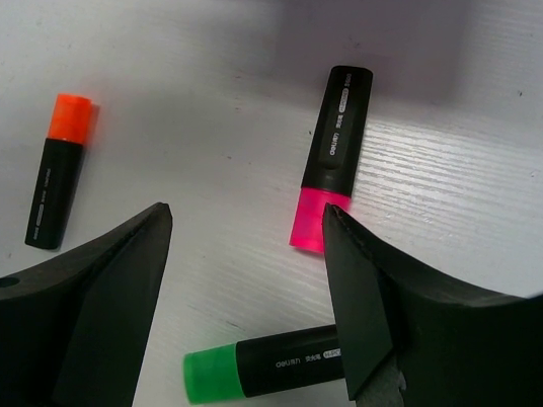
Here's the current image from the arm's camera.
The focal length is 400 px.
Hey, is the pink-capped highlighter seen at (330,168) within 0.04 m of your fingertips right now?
Nope.
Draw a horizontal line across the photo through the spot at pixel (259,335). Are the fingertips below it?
Nope.
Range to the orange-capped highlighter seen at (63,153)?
Roughly 0.264 m.
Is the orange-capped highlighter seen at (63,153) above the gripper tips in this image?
Yep.
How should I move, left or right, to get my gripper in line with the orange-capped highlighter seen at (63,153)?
That's left.
